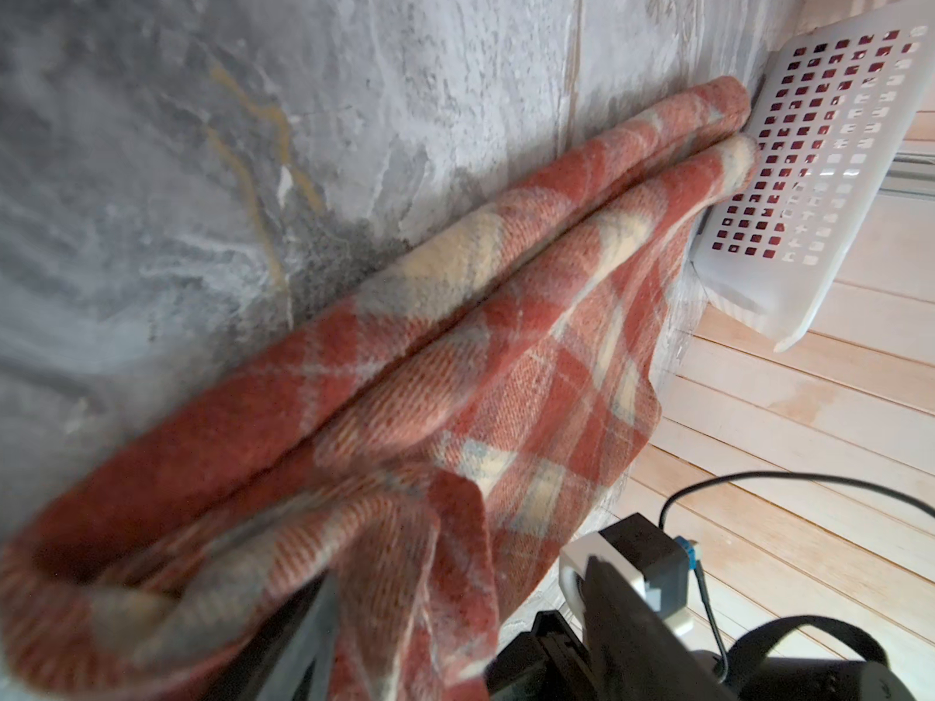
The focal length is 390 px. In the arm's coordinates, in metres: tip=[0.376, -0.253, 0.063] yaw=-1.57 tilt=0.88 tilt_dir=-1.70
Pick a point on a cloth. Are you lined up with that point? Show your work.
Cloth: pixel (484, 424)
Where the gripper would land, going straight down: (343, 479)
Offset right in the image ≈ 0.046 m
Offset up in the image ≈ 0.000 m
Image right, in the arm's axes = (cos(yaw), sin(yaw)) = (cos(-1.57), sin(-1.57)) = (0.001, -1.000)
Image up, in the arm's axes = (-sin(yaw), cos(yaw)) = (1.000, 0.001)
Move = offset right * image right + offset up * image up = 0.046 * (0.001, -1.000) + 0.000 * (1.000, 0.001) = (0.000, -0.046) m
New position = tip + move = (0.376, -0.253) + (0.000, -0.046) = (0.376, -0.299) m
Length of the move = sqrt(0.000^2 + (-0.046)^2) = 0.046 m
Lined up (within 0.02 m)? 0.046 >= 0.02, so no
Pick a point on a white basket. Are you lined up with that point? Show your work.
White basket: pixel (850, 74)
Where the gripper would land, going straight down: (343, 479)
Offset right in the image ≈ 0.421 m
Offset up in the image ≈ 0.104 m
Image right, in the arm's axes = (cos(yaw), sin(yaw)) = (cos(-1.57), sin(-1.57)) = (0.001, -1.000)
Image up, in the arm's axes = (-sin(yaw), cos(yaw)) = (1.000, 0.001)
Move = offset right * image right + offset up * image up = 0.421 * (0.001, -1.000) + 0.104 * (1.000, 0.001) = (0.104, -0.421) m
New position = tip + move = (0.376, -0.253) + (0.104, -0.421) = (0.480, -0.674) m
Length of the move = sqrt(0.104^2 + (-0.421)^2) = 0.434 m
Lined up (within 0.02 m)? 0.434 >= 0.02, so no
